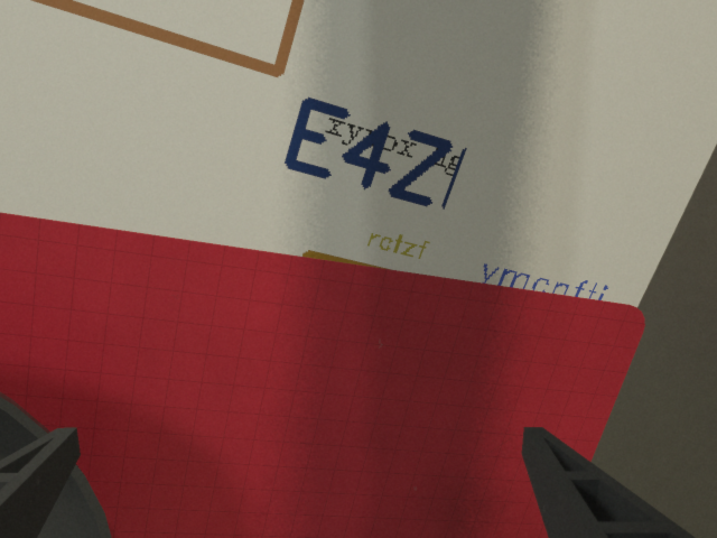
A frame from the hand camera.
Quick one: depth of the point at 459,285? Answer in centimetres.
24.6 centimetres

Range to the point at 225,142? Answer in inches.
8.3 inches

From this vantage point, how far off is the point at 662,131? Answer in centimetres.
24.0 centimetres

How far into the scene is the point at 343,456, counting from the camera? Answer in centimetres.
26.4 centimetres

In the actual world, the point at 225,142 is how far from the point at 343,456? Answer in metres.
0.128 metres

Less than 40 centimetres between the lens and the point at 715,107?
yep

